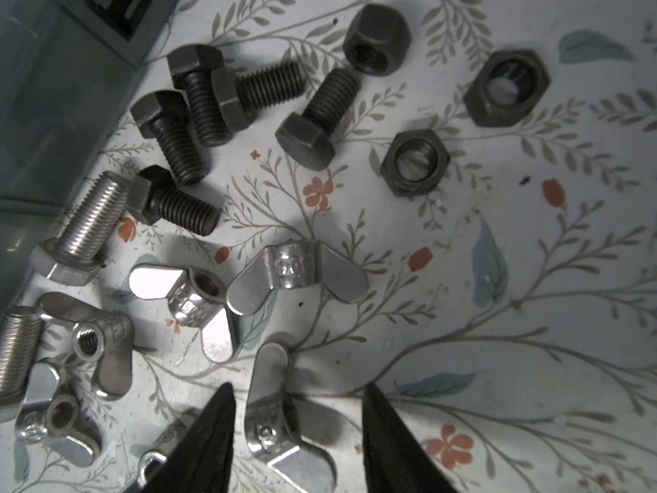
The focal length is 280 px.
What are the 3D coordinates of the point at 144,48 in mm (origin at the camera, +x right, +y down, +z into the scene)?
(-84, -85, 116)

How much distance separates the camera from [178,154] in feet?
0.358

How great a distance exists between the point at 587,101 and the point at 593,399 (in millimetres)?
98

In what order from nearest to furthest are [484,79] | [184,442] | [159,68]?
1. [184,442]
2. [484,79]
3. [159,68]

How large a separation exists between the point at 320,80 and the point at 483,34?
6.3cm

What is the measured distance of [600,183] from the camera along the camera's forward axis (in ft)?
0.351

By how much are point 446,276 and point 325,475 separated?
8.4 centimetres

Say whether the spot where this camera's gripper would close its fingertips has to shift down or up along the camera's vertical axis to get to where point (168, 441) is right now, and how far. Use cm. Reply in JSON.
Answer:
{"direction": "down", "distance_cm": 3.3}

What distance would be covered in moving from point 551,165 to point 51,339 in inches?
9.52

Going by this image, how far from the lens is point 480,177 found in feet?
0.363

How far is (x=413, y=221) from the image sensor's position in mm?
113

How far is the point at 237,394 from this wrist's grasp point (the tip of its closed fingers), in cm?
4.4

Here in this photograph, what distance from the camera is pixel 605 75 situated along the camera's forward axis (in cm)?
10.6

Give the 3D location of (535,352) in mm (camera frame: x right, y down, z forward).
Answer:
(74, 36, 110)

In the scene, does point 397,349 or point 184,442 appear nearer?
point 184,442

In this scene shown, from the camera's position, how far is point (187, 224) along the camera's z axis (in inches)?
4.35

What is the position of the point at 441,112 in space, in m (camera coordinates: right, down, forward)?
(0.043, -0.049, 0.111)

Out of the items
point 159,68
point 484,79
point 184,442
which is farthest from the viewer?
point 159,68

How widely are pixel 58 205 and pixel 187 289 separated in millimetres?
86

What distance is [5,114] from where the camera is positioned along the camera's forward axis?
8.4 cm

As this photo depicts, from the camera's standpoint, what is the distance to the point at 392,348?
11.5 cm

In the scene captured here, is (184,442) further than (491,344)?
No

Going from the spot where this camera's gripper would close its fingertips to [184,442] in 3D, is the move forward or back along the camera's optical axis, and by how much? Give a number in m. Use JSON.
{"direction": "back", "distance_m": 0.030}

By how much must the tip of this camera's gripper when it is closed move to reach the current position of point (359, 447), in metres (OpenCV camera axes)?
(0.024, 0.029, 0.023)

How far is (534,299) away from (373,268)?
0.057 metres

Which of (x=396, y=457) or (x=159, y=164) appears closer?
(x=396, y=457)

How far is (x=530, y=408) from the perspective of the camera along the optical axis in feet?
0.363
